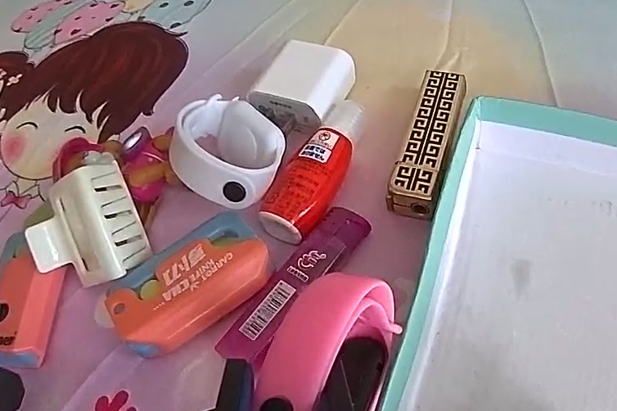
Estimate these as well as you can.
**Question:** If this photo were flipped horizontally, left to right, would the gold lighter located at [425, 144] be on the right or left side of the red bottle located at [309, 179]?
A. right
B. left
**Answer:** B.

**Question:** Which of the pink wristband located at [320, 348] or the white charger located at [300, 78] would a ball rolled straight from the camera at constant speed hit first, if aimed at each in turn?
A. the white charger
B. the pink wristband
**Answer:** B.

